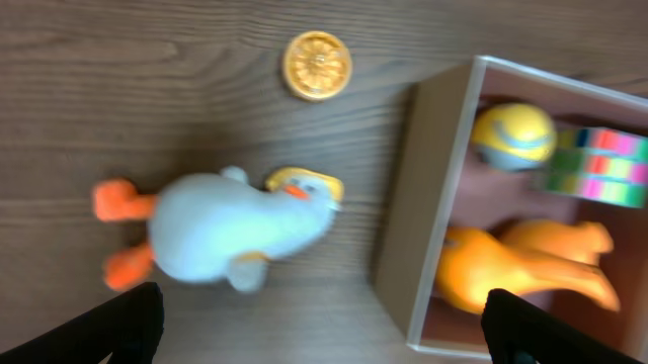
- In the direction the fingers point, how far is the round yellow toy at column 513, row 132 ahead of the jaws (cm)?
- Approx. 16.9 centimetres.
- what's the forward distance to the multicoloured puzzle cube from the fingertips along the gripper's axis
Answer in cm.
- Approx. 16.7 centimetres.
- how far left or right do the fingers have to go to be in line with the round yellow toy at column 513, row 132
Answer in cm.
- Around 14.3 centimetres right.
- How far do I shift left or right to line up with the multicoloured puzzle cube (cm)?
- Around 21.5 centimetres right.
